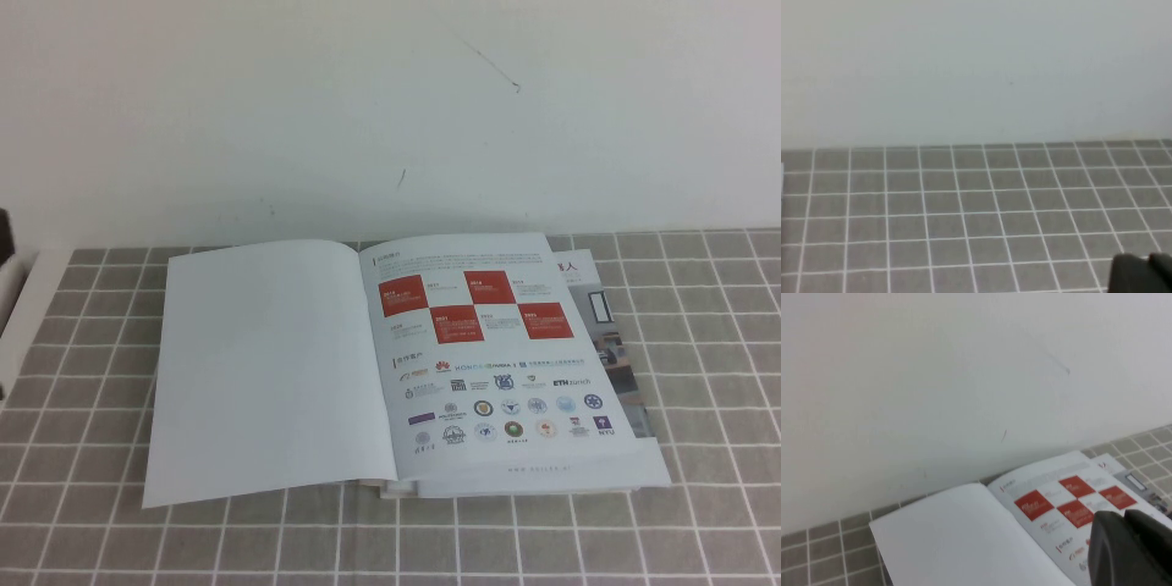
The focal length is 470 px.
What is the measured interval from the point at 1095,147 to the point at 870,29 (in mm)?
388

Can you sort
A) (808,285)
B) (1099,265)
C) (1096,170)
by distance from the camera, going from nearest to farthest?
(808,285)
(1099,265)
(1096,170)

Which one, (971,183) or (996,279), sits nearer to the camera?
(996,279)

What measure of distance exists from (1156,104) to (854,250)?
0.482 m

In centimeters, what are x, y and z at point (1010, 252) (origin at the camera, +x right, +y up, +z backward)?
(4.2, -12.9, -57.1)

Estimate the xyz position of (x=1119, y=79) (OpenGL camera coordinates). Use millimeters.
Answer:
(196, 93, -673)

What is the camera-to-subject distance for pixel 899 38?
56.4 centimetres

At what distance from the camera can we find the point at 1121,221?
0.634m

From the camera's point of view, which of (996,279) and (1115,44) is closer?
(996,279)

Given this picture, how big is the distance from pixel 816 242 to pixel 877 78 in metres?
0.215

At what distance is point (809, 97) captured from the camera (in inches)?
23.44

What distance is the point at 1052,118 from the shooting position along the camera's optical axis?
27.63 inches

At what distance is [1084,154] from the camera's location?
728mm

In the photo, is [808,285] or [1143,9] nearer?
[808,285]

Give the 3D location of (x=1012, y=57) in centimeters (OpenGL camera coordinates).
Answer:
(4.6, 11.4, -61.4)

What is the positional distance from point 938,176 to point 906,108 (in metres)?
0.102

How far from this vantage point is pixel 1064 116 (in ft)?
2.309

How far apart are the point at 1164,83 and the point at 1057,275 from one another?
0.327 metres

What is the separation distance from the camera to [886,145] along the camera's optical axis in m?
0.677

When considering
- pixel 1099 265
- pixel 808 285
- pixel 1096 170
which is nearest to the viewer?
pixel 808 285

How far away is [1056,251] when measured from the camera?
22.89 inches

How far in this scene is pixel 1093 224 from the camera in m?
0.624

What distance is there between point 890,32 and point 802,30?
99mm
